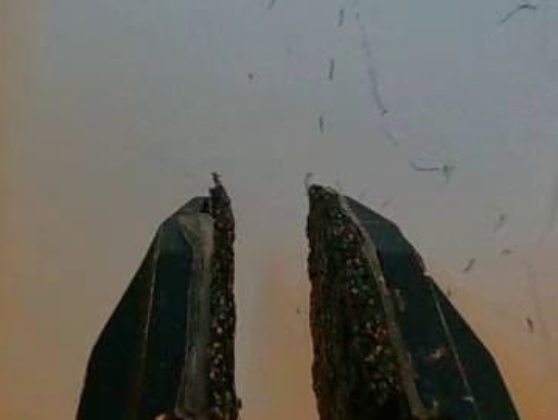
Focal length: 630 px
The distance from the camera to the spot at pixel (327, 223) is 0.101 metres.
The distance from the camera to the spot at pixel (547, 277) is 0.139 metres.
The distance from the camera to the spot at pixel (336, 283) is 0.091 metres.
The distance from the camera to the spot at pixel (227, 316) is 0.086 metres.
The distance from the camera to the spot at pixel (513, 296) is 0.144 metres.
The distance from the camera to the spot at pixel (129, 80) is 0.177 metres.
